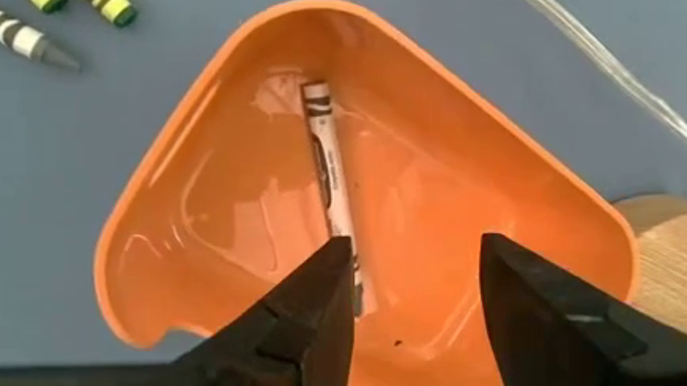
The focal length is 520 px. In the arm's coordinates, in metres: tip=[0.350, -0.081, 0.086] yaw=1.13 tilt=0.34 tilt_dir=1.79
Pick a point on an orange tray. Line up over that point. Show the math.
Orange tray: at (202, 235)
Where the gripper would land: (335, 199)
Offset right in the picture ≈ -0.046 m
Offset up in the picture ≈ -0.012 m
Picture right, in the arm's axes = (cos(yaw), sin(yaw)) = (cos(1.13), sin(1.13)) = (0.427, 0.904)
Picture up, in the arm's axes = (-sin(yaw), cos(yaw)) = (-0.904, 0.427)
Move = offset right · picture right + offset up · picture up = -0.046 · (0.427, 0.904) + (-0.012) · (-0.904, 0.427) = (-0.009, -0.047) m
Goal = tip + move = (0.350, -0.081) + (-0.009, -0.047) = (0.341, -0.128) m
Length of the move = √((-0.009)² + (-0.047)²) = 0.048 m
Lined up already (within 0.02 m)? 0.048 ≥ 0.02, so no
